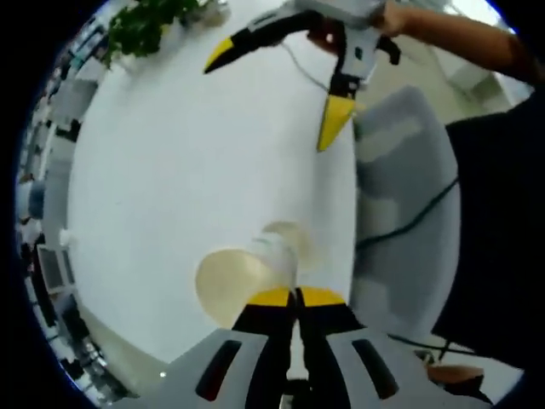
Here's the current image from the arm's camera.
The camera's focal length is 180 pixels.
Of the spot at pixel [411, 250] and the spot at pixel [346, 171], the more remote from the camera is the spot at pixel [346, 171].
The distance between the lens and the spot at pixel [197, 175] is 32.2 cm.
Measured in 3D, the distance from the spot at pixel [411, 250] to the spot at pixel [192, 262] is 41.1 cm.
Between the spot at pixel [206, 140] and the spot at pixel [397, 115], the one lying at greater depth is the spot at pixel [206, 140].
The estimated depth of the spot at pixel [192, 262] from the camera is 31.9 cm.
